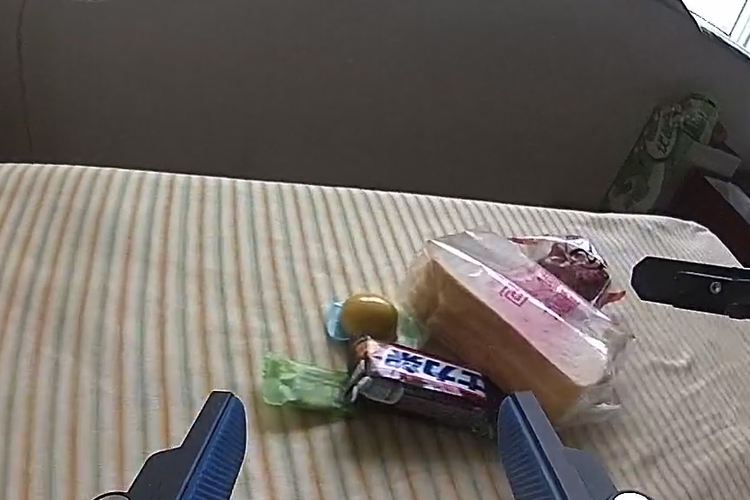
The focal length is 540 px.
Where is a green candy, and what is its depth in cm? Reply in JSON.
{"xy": [300, 382], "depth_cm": 21.7}
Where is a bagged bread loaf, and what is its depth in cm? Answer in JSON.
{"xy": [514, 325], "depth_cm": 23.3}
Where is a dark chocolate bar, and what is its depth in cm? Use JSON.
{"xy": [423, 378], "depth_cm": 22.0}
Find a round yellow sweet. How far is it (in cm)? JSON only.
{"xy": [368, 310], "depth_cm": 25.0}
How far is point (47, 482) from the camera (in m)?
0.155
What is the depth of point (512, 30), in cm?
70.5
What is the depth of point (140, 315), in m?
0.225
